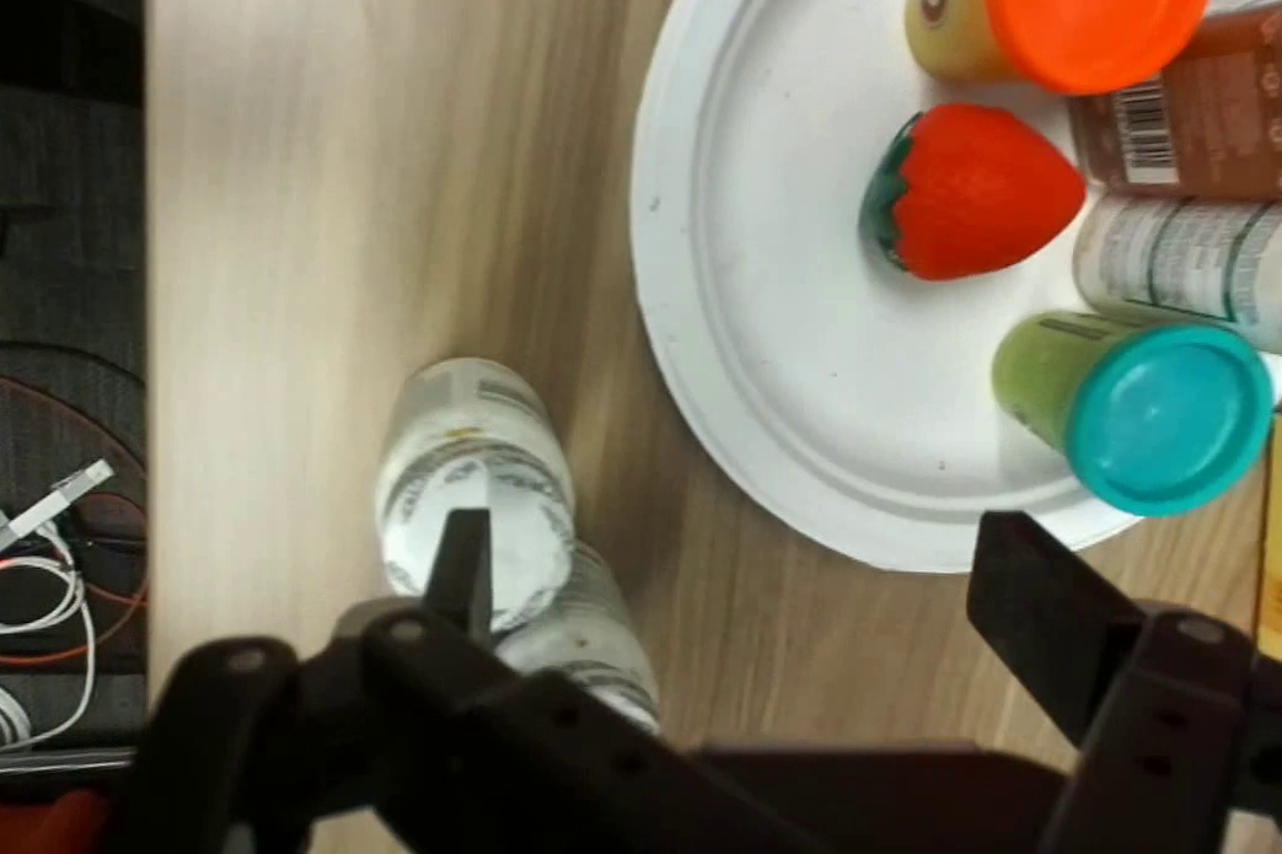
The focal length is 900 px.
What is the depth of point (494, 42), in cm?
23.7
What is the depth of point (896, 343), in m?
0.272
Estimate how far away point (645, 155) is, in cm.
22.7
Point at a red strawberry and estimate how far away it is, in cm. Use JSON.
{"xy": [967, 191], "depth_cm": 21.6}
